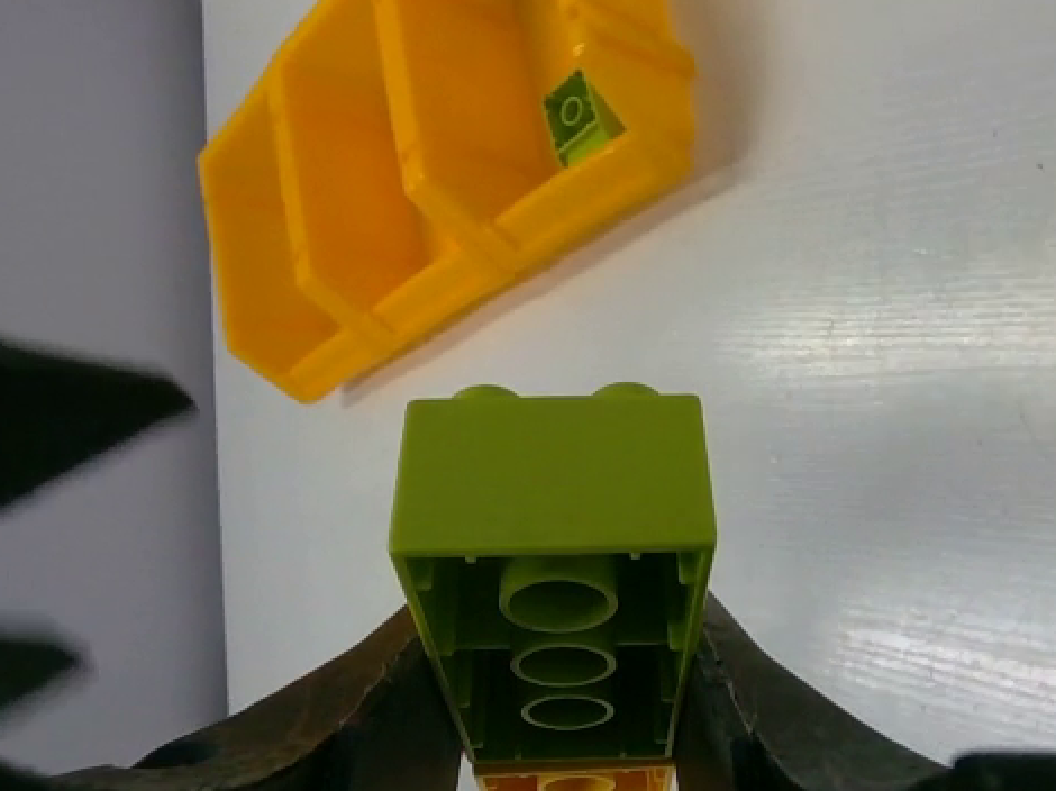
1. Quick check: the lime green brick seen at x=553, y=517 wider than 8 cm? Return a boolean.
False
